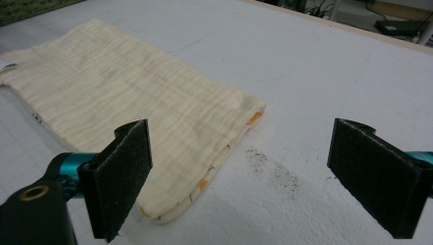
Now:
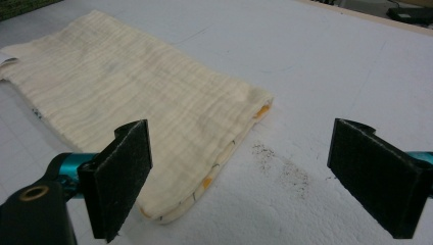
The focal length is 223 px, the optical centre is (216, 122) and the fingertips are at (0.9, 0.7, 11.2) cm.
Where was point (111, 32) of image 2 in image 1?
[110, 40]
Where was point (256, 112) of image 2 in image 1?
[250, 119]
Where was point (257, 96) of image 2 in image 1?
[251, 103]
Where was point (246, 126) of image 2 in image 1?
[240, 131]
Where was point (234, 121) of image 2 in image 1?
[229, 127]
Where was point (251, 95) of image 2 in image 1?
[244, 103]
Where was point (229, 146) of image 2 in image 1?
[224, 150]
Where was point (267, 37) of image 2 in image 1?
[260, 47]
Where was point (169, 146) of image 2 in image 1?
[166, 150]
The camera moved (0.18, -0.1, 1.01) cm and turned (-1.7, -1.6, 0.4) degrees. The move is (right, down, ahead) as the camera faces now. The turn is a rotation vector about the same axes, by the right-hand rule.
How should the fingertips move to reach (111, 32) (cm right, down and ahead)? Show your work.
Same point in image 1: (110, 40)
Lens distortion: small
Without the rotation = (110, 40) rotated by (1.7, 1.6, -0.4) degrees = (116, 34)
Parallax in x = 116 - 111 = 5 px, too small to triangulate
Depth ≈ 28.6 cm
Right of the camera ≈ -13.5 cm
Down from the camera ≈ -11.7 cm
From the fingertips = (right, down, depth) - fingertips = (-13.5, -11.7, 28.6) - (0.9, 0.7, 11.2) = (-14.4, -12.4, 17.4) cm
Between the fingers? no
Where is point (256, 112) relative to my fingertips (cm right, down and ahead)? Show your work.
Same point in image 1: (250, 119)
Lens distortion: small
Without the rotation = (250, 119) rotated by (1.7, 1.6, -0.4) degrees = (256, 112)
Parallax in x = 256 - 256 = 0 px, too small to triangulate
Depth ≈ 18.5 cm
Right of the camera = (x - centre x) * depth / focal length = (256 - 216) * 18.5 / 223 = 3.3 cm
Down from the camera = (y - centre y) * depth / focal length = (112 - 122) * 18.5 / 223 = -0.8 cm
From the fingertips = (right, down, depth) - fingertips = (3.3, -0.8, 18.5) - (0.9, 0.7, 11.2) = (2.4, -1.5, 7.3) cm
Between the fingers? no
